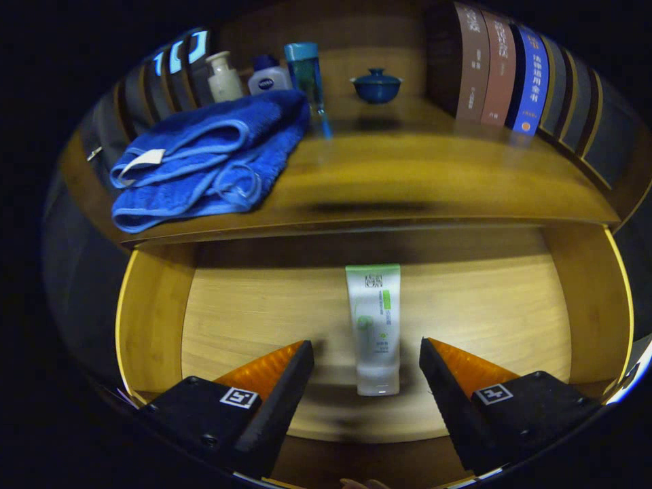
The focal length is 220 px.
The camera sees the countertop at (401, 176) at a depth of 14 centimetres.
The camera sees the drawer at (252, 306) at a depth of 24 centimetres.
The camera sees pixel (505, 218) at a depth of 10 centimetres.
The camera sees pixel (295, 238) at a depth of 28 centimetres.
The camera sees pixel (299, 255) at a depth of 26 centimetres.
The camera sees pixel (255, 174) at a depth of 13 centimetres.
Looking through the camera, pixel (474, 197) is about 12 centimetres away.
